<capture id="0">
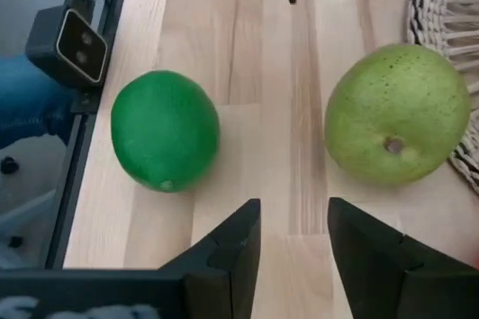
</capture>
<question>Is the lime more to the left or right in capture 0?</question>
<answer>left</answer>
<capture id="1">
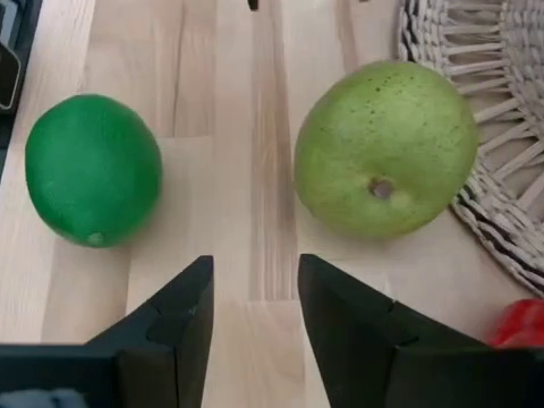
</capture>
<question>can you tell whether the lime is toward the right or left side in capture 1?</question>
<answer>left</answer>
